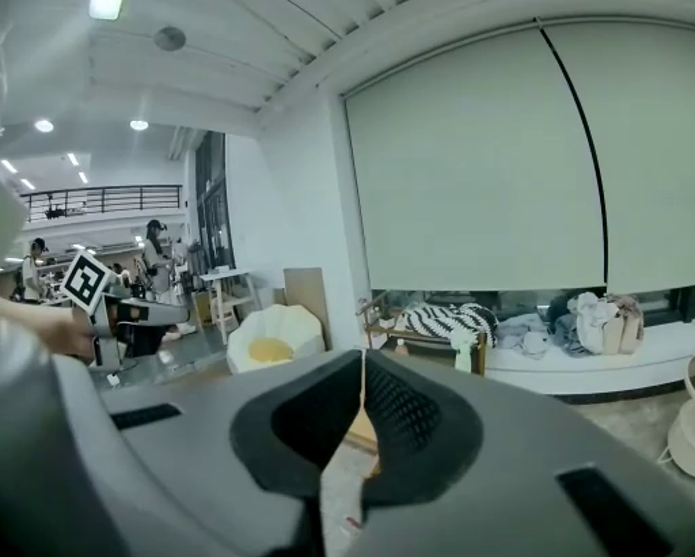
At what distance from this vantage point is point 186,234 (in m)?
5.237

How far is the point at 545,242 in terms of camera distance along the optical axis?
93.0 centimetres

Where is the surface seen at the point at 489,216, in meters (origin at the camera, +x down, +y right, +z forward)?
(-0.384, 0.920, 1.114)

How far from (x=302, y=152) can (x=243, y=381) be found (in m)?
2.129

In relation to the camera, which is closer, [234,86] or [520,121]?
[520,121]

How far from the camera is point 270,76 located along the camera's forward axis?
1.435 meters

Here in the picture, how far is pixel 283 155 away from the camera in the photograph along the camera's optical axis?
6.388 ft

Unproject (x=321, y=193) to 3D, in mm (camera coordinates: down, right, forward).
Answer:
(-740, -242, 1706)

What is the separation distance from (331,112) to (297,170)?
2.113 ft

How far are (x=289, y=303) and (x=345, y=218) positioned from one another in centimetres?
122.6

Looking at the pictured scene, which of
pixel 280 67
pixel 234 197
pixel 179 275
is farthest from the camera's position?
pixel 179 275

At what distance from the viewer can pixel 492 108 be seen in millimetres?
879

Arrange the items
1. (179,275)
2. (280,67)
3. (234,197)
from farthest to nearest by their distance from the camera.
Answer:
(179,275) → (234,197) → (280,67)

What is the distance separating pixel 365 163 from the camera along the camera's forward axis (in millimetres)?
1593

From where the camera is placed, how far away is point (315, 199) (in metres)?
1.760

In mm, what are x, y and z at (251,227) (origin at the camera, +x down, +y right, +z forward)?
(-672, -1323, 2655)

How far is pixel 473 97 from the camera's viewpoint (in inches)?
36.33

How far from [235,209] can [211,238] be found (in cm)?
228.1

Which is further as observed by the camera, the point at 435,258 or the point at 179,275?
the point at 179,275

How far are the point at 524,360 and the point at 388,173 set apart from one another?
165.1 centimetres

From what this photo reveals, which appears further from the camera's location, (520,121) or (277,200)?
(277,200)

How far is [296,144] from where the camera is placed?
5.841 ft

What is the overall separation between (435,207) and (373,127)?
886mm
